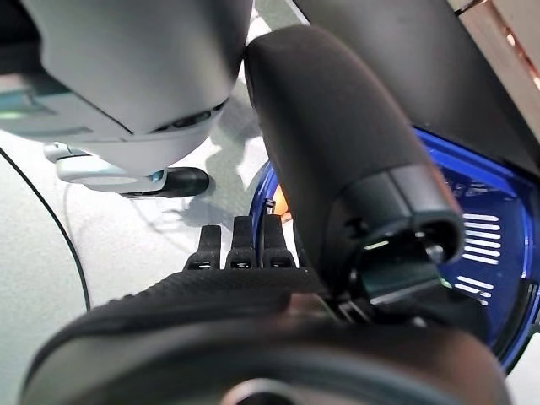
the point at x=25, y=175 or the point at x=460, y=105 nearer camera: The point at x=460, y=105
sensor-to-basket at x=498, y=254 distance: 421 mm
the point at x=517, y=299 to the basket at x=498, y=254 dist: 72 mm
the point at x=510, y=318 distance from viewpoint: 379 mm
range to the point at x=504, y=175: 365 mm
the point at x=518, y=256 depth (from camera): 397 mm
